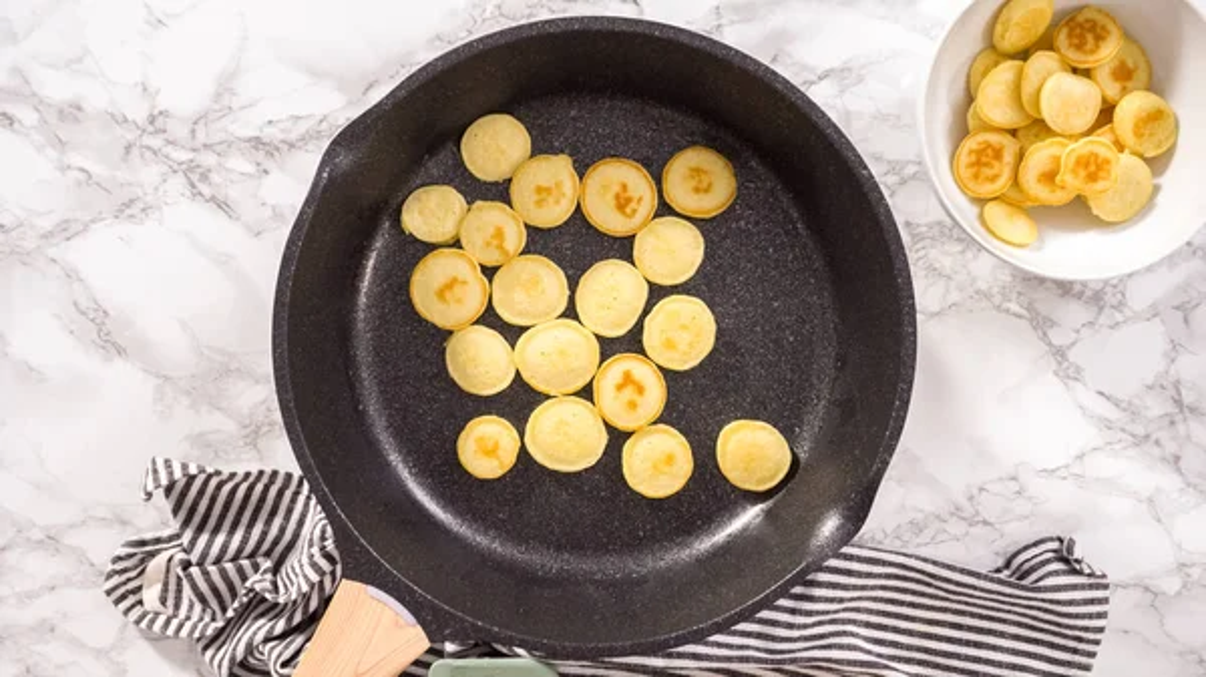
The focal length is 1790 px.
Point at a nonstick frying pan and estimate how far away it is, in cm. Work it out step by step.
Location: (762, 362)
Edges: (334, 531), (859, 157)
Size in pixels = √((859 − 334)² + (531 − 157)²) = 645 px
Physical size ≈ 31.3 cm
Depth = focal length × physical size / size in pixels = 1790 × 31.3 / 645 = 86.9 cm
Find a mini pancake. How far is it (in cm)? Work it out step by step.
Location: (557, 356)
Edges: (515, 360), (597, 354)
Size in pixels = √((597 − 515)² + (360 − 354)²) = 82 px
Physical size ≈ 4.0 cm
Depth = focal length × physical size / size in pixels = 1790 × 4.0 / 82 = 87.3 cm
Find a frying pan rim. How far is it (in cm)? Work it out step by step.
Location: (748, 71)
Edges: (338, 535), (845, 137)
Size in pixels = √((845 − 338)² + (535 − 137)²) = 645 px
Physical size ≈ 28.9 cm
Depth = focal length × physical size / size in pixels = 1790 × 28.9 / 645 = 80.2 cm
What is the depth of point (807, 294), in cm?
87.1
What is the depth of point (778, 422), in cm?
87.2
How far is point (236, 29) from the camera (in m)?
0.856
